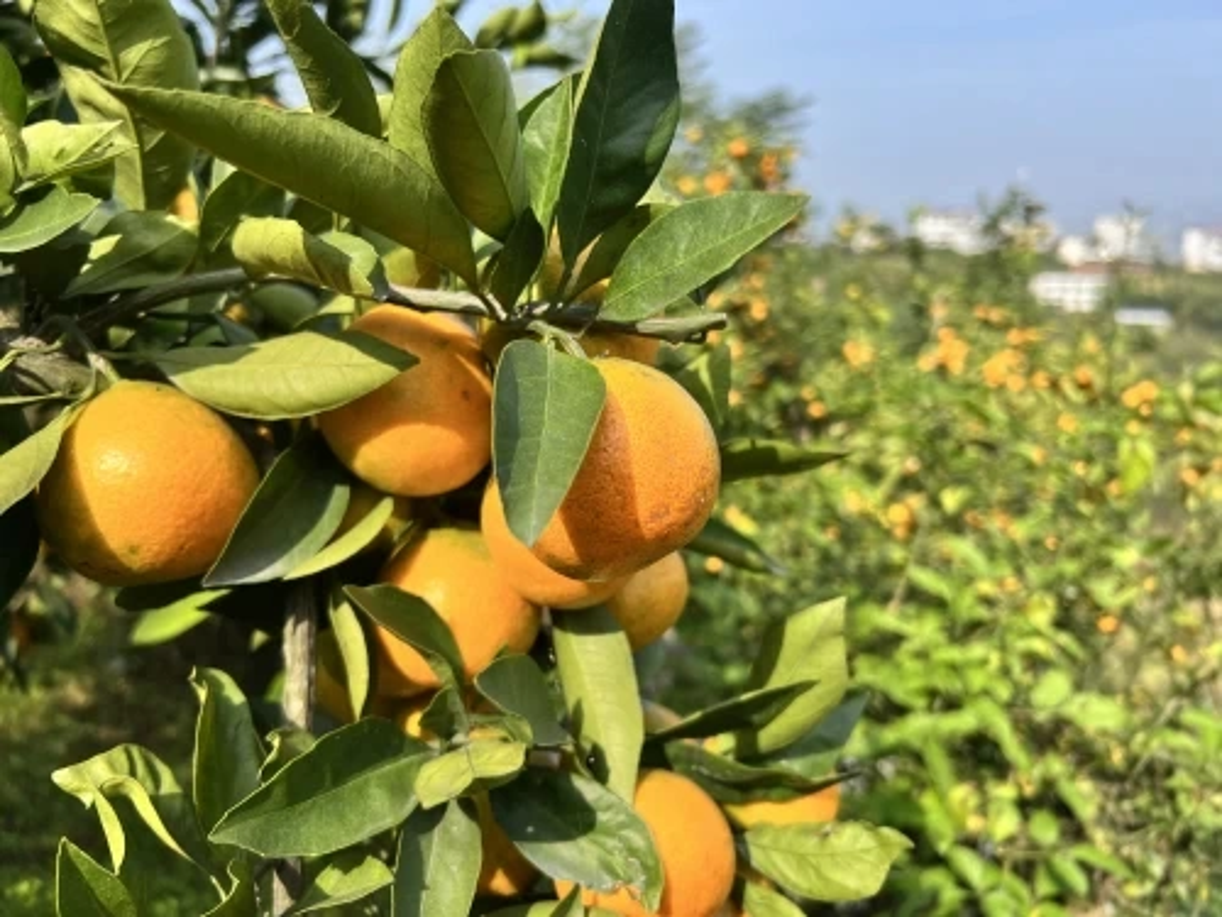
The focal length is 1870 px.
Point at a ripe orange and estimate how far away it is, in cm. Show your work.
Position in the image: (145, 487)
Endpoints: (52, 546), (233, 431)
Size in pixels = sqrt((233 - 52)^2 + (546 - 431)^2) = 214 px
Physical size ≈ 7.0 cm
Distance from the camera = focal length * physical size / size in pixels = 1870 * 7.0 / 214 = 61.2 cm
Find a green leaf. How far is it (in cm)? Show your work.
Position in the image: (314, 167)
Endpoints: (118, 91), (470, 235)
Size in pixels = sqrt((470 - 118)^2 + (235 - 91)^2) = 380 px
Physical size ≈ 11.2 cm
Distance from the camera = focal length * physical size / size in pixels = 1870 * 11.2 / 380 = 55.1 cm
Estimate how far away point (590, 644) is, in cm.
68.8
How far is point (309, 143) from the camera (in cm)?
54.3
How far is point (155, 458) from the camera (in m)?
0.607
